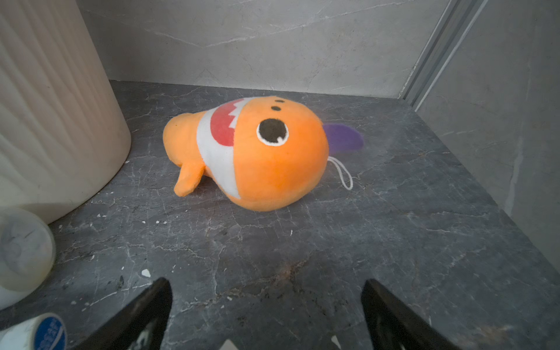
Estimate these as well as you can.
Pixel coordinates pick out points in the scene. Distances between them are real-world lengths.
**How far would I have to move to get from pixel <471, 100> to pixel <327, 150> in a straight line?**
34.7 centimetres.

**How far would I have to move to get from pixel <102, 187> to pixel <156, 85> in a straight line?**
24.9 centimetres.

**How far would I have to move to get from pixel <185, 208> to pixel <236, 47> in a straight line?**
31.5 centimetres.

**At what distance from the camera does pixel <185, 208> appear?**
21.1 centimetres.

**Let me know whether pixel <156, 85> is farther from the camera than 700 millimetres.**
No.

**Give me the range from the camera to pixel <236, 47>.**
37.9 centimetres.

